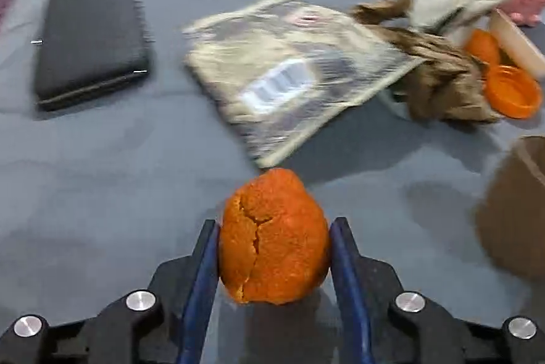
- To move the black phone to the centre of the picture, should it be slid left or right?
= right
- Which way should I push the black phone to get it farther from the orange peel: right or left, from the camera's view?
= left
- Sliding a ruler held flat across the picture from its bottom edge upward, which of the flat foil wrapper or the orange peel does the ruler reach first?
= the orange peel
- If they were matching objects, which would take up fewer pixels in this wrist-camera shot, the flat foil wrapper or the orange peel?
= the flat foil wrapper
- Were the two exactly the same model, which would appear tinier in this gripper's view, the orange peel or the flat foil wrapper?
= the flat foil wrapper
